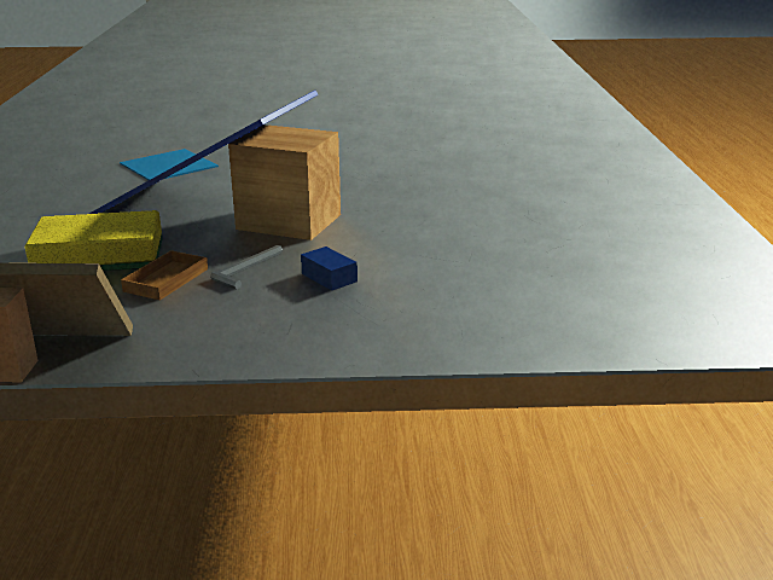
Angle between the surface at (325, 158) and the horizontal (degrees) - 90 deg
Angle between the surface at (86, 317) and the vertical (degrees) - 33 deg
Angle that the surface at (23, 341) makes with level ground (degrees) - 90 deg
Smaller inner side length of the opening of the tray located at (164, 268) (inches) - 1.5 in
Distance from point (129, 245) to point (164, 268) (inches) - 1.5 in
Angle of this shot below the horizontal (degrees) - 26 deg
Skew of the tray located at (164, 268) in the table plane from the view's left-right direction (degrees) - 65 deg
